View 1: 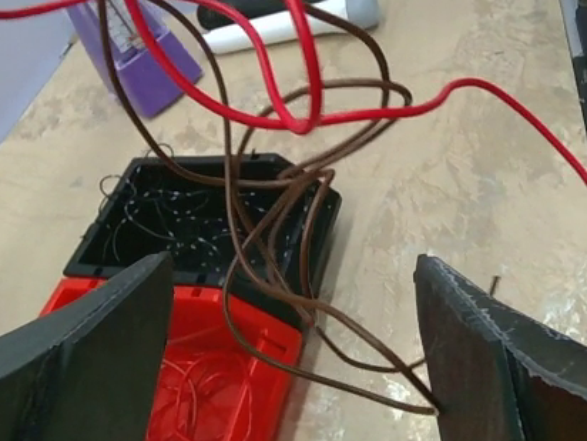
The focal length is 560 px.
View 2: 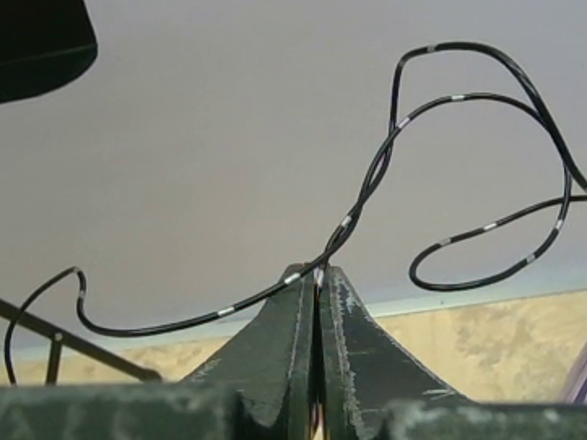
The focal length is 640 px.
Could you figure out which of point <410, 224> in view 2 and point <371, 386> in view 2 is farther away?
point <410, 224> in view 2
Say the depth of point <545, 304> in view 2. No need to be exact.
70 centimeters
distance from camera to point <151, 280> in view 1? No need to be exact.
13 centimeters
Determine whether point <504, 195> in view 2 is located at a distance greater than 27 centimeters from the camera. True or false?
true
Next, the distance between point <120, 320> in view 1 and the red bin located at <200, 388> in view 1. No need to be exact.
31 centimeters
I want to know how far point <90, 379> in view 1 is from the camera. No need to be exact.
10 centimeters
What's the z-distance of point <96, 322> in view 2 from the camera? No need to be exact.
77 centimeters
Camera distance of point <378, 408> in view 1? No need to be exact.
36 centimeters
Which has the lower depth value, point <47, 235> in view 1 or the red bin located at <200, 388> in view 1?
the red bin located at <200, 388> in view 1
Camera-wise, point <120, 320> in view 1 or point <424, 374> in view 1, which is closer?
point <120, 320> in view 1
